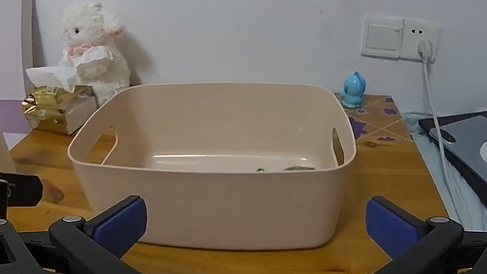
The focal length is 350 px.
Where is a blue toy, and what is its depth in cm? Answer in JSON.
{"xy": [354, 88], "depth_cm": 65.4}
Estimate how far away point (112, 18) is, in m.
0.636
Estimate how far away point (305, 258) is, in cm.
34.9
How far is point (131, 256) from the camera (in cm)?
34.6
